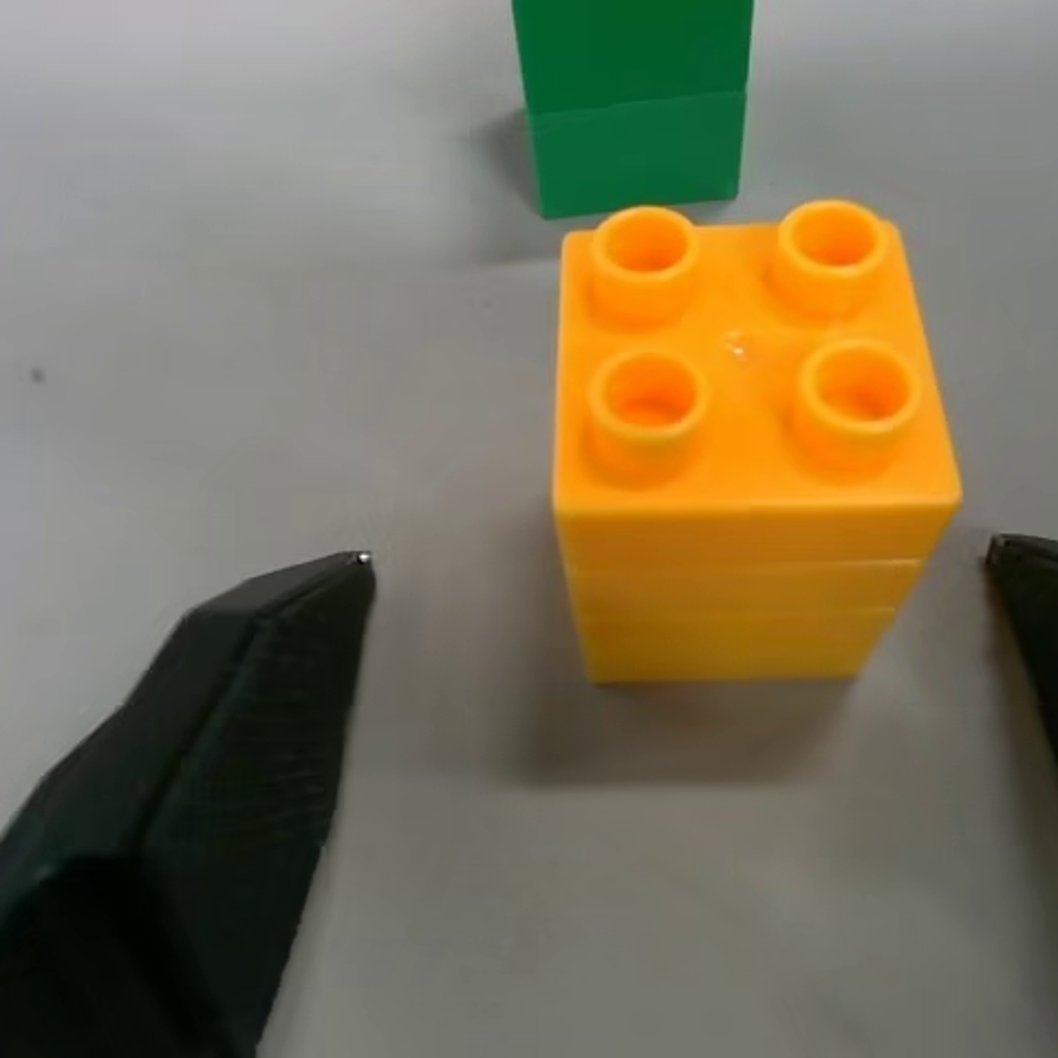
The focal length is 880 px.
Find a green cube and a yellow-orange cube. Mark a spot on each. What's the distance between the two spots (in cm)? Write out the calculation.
Green cube: at (633, 102), depth: about 11.4 cm
Yellow-orange cube: at (746, 439), depth: about 6.8 cm
Offset across the image: about 5.0 cm
Depth offset = 11.4 - 6.8 = 4.6 cm
Total distance = sqrt(offset across the image^2 + depth offset^2) = sqrt(5.0^2 + 4.6^2) = 6.8 cm
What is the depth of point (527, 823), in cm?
8.6
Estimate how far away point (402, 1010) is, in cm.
7.7
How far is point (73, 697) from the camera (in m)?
0.094
